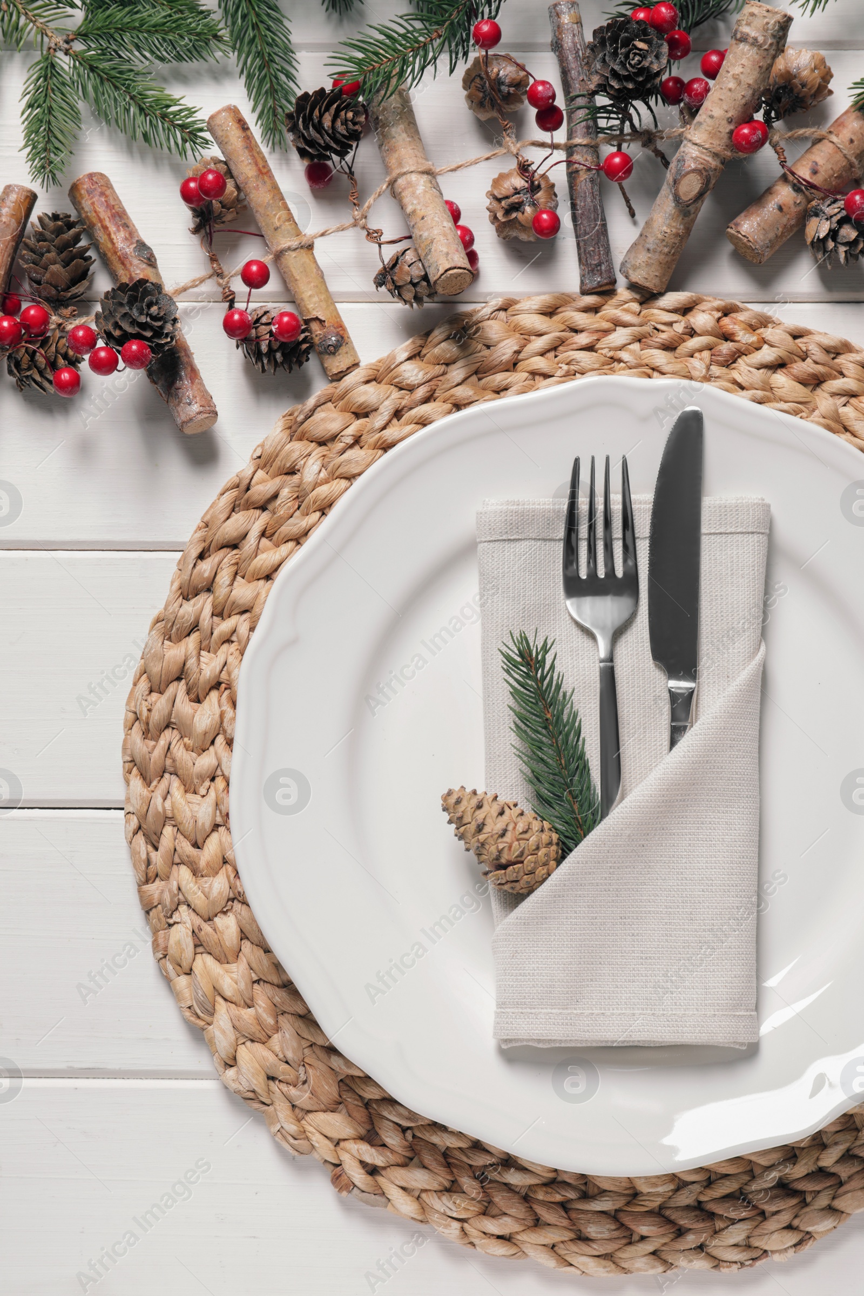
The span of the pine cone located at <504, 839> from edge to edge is 26 mm.
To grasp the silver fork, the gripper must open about 25 mm.
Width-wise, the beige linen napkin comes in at 91 mm.
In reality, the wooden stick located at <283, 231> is 13 mm wide.
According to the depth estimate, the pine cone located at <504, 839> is 400 mm from the camera.
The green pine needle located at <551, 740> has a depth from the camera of 411 mm.
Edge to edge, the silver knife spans 17 mm.
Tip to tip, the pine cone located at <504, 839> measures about 45 mm.
